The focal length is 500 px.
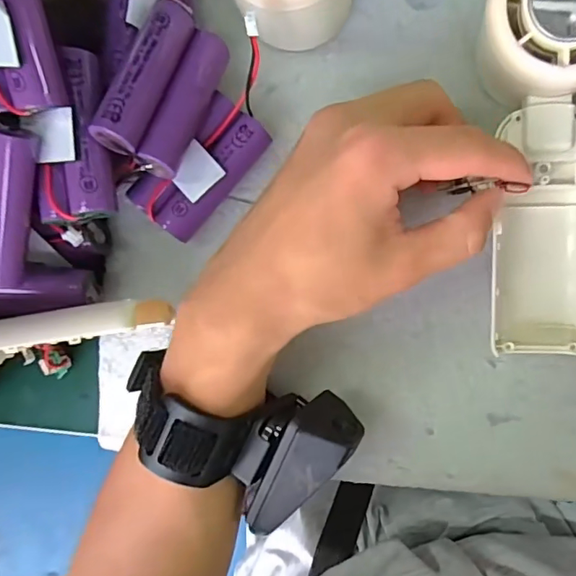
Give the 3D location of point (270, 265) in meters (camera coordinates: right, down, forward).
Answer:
(-0.005, -0.008, 0.190)

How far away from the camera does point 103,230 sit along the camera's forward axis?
10.64 inches

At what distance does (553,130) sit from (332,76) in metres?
0.11

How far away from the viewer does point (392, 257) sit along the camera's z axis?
0.18 meters

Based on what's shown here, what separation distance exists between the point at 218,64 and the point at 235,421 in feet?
0.53

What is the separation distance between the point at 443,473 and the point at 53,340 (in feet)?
0.68

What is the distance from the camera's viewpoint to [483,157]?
18.0 cm

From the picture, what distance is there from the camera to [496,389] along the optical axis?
23.1 centimetres

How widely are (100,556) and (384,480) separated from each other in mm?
140

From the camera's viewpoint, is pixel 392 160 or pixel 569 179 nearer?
pixel 392 160

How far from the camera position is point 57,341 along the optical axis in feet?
0.88

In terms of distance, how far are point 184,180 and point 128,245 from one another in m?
0.06

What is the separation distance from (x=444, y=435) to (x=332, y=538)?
146 mm

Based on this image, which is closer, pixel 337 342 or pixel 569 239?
pixel 569 239

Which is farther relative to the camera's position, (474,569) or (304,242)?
(474,569)

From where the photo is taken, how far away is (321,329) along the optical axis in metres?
0.25

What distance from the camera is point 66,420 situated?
0.29 m

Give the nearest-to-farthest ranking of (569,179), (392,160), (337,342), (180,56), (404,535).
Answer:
(392,160)
(569,179)
(180,56)
(337,342)
(404,535)

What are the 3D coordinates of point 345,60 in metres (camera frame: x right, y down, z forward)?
(0.030, -0.109, 0.243)

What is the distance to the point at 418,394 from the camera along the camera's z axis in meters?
0.24

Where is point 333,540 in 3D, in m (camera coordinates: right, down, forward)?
(0.033, 0.174, 0.333)

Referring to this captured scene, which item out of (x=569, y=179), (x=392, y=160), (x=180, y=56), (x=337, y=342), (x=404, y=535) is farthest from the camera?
(x=404, y=535)

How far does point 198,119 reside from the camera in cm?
23.8
